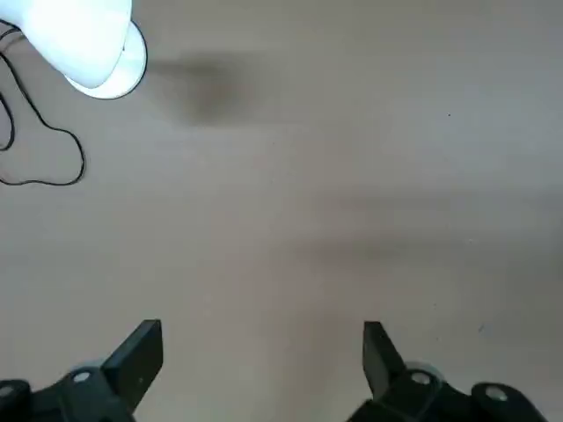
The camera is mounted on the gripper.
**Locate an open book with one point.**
I can't find the open book in this picture.

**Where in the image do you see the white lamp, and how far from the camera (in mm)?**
x=87, y=45, 284 mm

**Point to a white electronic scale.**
I'd need a view that shows the white electronic scale, and this one doesn't.

